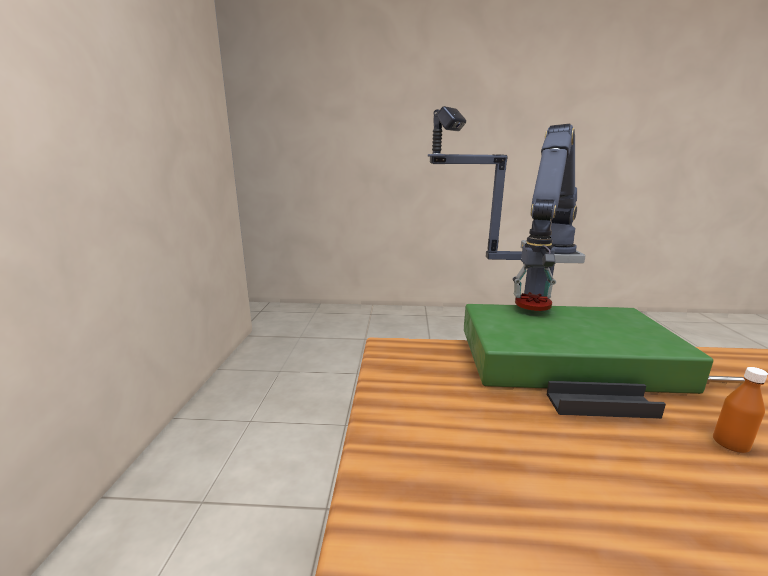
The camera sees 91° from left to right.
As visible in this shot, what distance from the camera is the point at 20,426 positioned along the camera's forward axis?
47.22 inches

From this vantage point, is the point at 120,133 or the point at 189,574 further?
the point at 120,133

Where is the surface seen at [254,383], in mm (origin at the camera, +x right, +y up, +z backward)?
(-797, -587, -2323)

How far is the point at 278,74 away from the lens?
9.921 feet

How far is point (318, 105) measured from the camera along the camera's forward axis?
3080 millimetres

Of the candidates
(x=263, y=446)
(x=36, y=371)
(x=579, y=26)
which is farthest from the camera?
(x=579, y=26)

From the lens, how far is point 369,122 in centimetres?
310.1

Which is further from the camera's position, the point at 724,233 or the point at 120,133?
the point at 724,233

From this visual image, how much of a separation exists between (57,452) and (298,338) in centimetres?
166.9

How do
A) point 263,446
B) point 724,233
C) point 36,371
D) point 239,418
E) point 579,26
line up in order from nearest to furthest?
point 36,371 → point 263,446 → point 239,418 → point 579,26 → point 724,233

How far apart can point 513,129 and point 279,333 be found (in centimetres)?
249.8

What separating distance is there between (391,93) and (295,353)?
2.164 metres

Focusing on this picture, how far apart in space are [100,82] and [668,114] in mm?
3704

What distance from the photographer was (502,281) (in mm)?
3468

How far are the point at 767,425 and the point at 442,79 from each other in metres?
2.958

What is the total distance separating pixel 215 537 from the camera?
137.3 cm

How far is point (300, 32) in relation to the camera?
9.590 feet

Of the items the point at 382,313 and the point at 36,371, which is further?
the point at 382,313

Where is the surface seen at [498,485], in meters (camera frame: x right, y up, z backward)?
(0.179, -0.309, -0.592)

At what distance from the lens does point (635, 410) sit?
0.745 meters

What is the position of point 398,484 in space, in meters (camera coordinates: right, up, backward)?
(0.023, -0.308, -0.592)

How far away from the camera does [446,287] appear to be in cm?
351.5

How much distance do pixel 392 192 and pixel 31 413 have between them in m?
2.677
